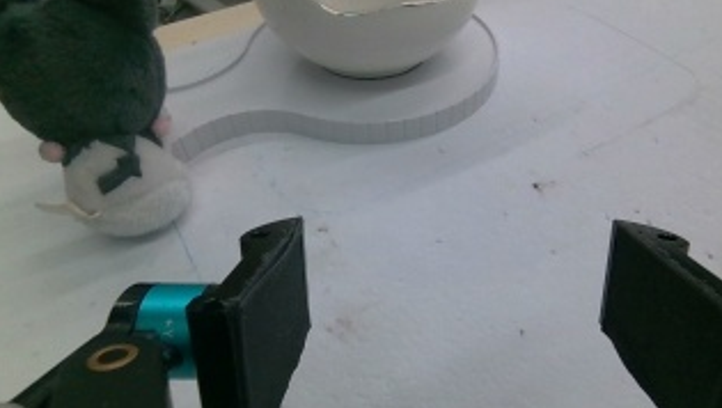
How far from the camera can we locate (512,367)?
19.0cm

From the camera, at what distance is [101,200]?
0.726 feet

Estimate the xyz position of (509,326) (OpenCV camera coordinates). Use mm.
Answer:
(63, 52, 203)

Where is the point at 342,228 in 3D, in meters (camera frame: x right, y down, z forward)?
(-0.008, 0.012, 0.246)

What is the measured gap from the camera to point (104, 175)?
0.22 metres

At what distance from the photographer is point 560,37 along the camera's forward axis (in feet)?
1.18

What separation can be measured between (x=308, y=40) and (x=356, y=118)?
4.8cm

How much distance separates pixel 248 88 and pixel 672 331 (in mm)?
278

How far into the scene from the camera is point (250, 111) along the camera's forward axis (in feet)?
0.97

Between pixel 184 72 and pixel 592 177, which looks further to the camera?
pixel 184 72

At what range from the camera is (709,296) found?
0.228 ft

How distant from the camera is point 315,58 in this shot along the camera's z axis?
0.29m

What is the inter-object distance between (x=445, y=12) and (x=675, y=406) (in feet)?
0.76

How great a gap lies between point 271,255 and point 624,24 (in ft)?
1.26

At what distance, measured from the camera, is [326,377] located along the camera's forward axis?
0.637 feet

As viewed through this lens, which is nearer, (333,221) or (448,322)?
(448,322)

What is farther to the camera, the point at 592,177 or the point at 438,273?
the point at 592,177

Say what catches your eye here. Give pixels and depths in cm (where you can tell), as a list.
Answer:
- white belly [140,202]: 22.7 cm
- white broken-egg-shaped bowl [367,10]
